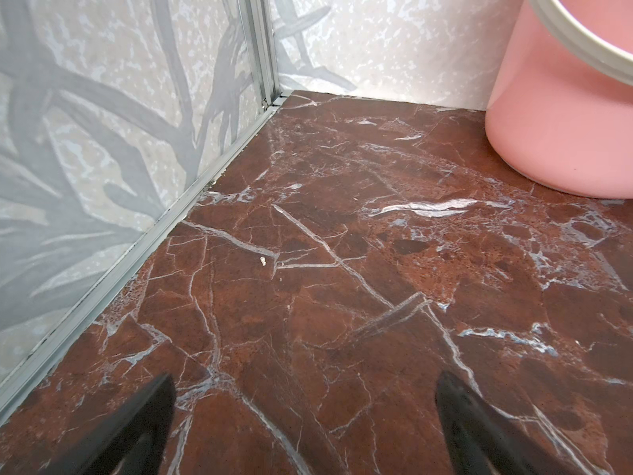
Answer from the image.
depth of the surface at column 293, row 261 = 9 in.
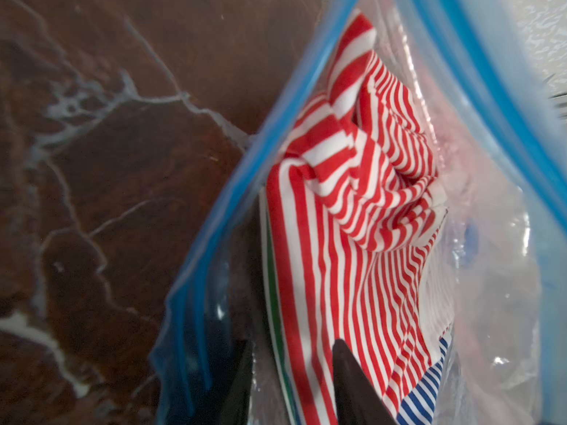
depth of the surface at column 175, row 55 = 3 in.
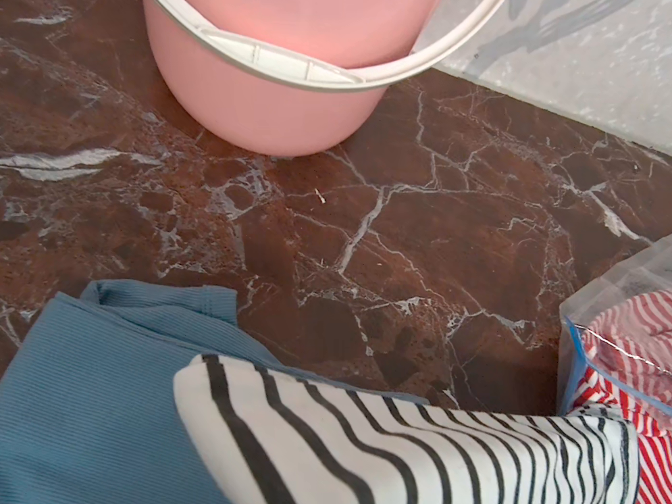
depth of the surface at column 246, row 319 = 11 in.
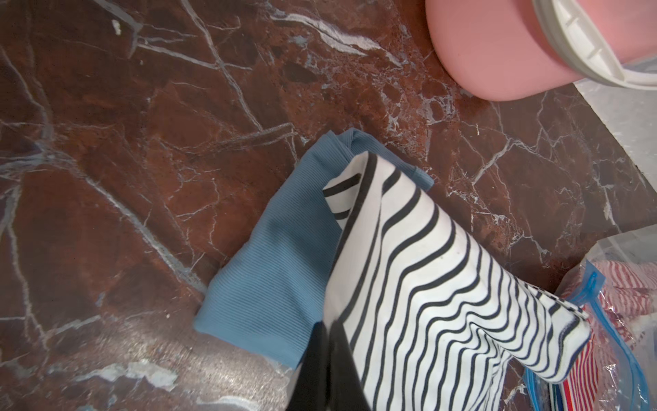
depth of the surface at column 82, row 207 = 6 in.
